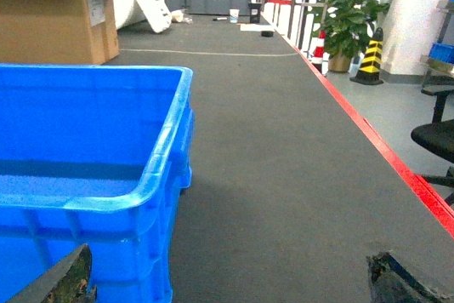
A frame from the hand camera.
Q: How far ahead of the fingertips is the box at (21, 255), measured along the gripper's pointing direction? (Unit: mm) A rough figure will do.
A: 96 mm
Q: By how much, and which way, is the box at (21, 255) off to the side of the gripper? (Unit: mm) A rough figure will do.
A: left by 132 mm
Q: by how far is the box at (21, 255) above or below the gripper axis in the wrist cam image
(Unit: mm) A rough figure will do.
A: down by 92 mm
